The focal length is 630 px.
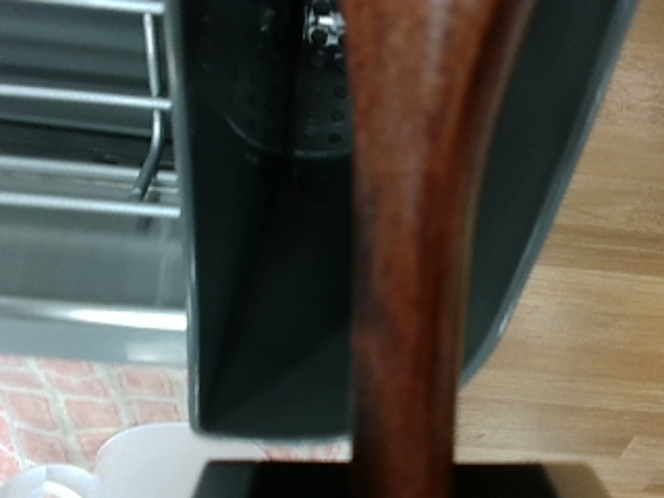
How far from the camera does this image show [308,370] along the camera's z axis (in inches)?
5.78

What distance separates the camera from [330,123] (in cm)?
19.9

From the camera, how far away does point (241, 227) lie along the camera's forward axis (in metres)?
0.140

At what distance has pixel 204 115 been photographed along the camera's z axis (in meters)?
0.095

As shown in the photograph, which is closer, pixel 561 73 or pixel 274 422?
pixel 561 73

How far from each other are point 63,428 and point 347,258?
13.6cm

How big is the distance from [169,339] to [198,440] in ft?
0.258

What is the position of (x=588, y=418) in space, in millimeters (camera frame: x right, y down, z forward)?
(152, 105, 395)

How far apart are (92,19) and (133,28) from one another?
0.013m

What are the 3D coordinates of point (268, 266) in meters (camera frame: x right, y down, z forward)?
(-0.020, 0.005, 0.170)

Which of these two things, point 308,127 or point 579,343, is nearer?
point 308,127

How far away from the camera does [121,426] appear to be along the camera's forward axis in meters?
0.236

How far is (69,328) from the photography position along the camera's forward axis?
165 mm

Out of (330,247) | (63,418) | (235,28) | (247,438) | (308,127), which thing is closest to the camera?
(235,28)

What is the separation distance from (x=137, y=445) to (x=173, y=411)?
1.8 centimetres

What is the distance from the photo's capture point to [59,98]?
0.649 ft

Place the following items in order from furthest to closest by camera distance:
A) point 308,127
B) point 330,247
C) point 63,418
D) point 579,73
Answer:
point 63,418 > point 308,127 > point 330,247 > point 579,73

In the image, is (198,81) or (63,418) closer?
(198,81)

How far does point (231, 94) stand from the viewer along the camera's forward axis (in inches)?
4.38

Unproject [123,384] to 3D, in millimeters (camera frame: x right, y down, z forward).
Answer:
(-74, 46, 216)

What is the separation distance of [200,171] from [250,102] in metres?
0.036

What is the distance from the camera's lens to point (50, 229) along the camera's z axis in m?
0.181

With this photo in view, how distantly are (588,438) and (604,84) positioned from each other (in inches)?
15.02
